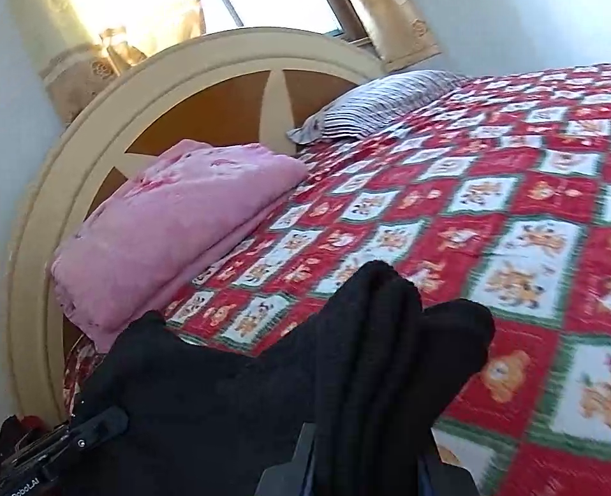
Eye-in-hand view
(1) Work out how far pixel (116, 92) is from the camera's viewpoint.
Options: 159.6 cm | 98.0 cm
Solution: 98.0 cm
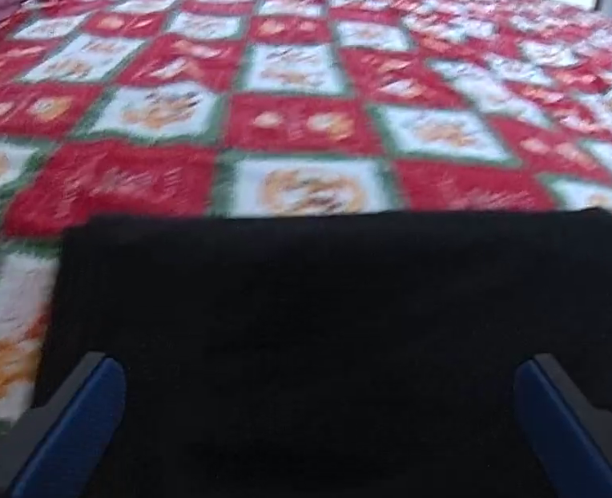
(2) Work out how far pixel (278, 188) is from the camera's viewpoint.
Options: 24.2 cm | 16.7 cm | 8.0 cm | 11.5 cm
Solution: 24.2 cm
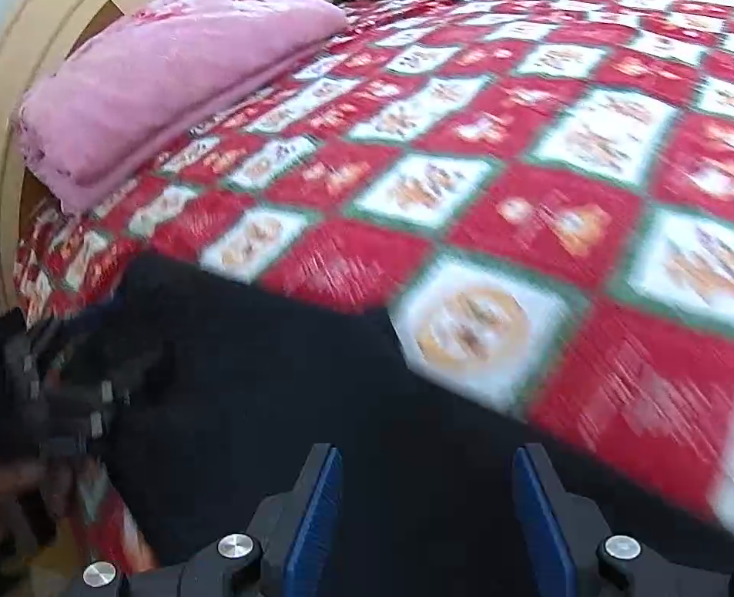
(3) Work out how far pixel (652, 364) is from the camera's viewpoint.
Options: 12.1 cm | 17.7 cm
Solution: 17.7 cm
